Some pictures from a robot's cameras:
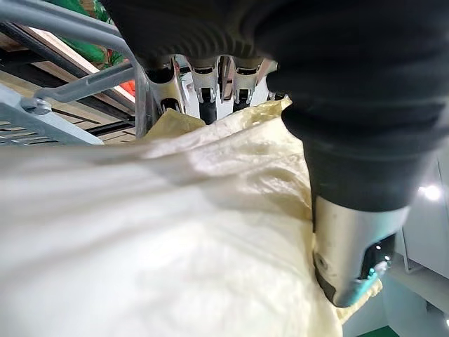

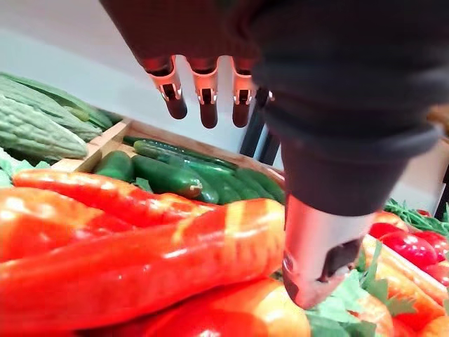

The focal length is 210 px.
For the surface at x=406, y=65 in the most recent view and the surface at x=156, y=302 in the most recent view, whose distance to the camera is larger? Measured from the camera, the farther of the surface at x=406, y=65 in the most recent view and the surface at x=156, y=302 in the most recent view is the surface at x=156, y=302 in the most recent view.
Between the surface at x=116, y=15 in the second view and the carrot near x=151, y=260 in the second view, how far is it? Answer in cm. The direct distance between the carrot near x=151, y=260 in the second view and the surface at x=116, y=15 in the second view works out to 10.1 cm.
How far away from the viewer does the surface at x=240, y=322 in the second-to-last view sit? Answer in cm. The surface at x=240, y=322 in the second-to-last view sits 9.2 cm from the camera.
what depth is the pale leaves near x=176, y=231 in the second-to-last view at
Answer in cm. Seen from the camera, the pale leaves near x=176, y=231 in the second-to-last view lies at a depth of 10.3 cm.
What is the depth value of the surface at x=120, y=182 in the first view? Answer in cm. The image puts the surface at x=120, y=182 in the first view at a depth of 10.7 cm.
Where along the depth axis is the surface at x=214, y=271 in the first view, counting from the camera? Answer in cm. The distance between the lens and the surface at x=214, y=271 in the first view is 10.0 cm.
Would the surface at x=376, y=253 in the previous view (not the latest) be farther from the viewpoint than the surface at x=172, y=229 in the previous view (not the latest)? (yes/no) No
